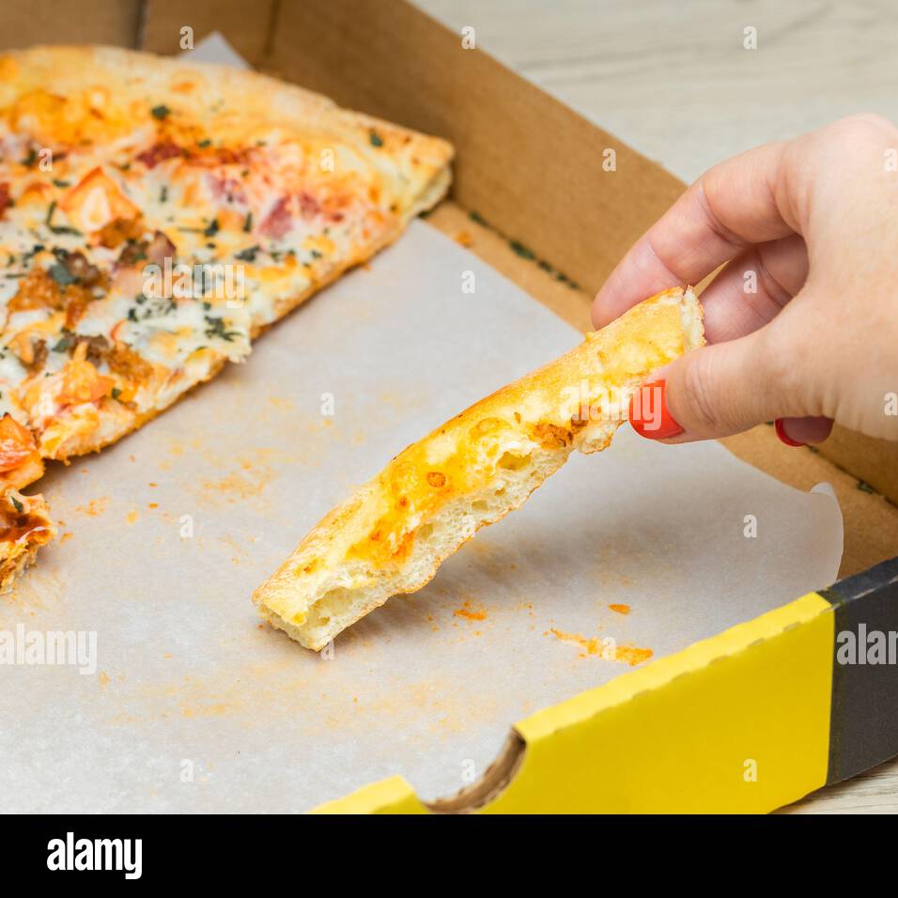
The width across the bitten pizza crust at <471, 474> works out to 3 centimetres.
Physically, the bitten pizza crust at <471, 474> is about 14 centimetres in length.
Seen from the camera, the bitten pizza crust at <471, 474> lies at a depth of 58 centimetres.
